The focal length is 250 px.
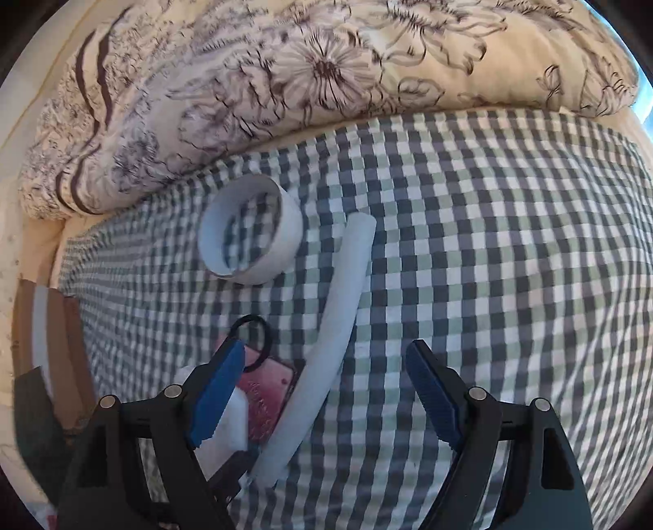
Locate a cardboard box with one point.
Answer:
(53, 347)

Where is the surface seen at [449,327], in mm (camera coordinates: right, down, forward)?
(70, 31, 129)

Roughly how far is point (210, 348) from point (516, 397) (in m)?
0.217

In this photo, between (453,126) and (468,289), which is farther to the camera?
(453,126)

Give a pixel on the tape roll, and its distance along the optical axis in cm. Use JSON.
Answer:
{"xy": [251, 236], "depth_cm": 18.9}

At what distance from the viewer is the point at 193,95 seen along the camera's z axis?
6.64 inches

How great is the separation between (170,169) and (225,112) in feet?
0.323

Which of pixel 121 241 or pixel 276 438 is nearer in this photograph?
pixel 276 438

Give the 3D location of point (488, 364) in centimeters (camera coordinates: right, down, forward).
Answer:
(9.1, 5.2, 11.5)

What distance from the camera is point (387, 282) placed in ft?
0.482

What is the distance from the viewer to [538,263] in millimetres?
115

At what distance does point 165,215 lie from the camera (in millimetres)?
241

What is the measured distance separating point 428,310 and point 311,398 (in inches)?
3.52

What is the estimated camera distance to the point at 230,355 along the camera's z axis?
94 millimetres

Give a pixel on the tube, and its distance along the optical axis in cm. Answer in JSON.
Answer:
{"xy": [343, 309], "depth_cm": 14.9}

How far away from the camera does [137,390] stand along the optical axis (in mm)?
194

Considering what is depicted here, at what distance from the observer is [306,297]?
16.3 centimetres

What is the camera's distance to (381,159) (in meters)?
0.166

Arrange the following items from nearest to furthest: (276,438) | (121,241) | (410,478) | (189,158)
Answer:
(410,478), (276,438), (189,158), (121,241)

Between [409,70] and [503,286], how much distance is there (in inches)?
6.46
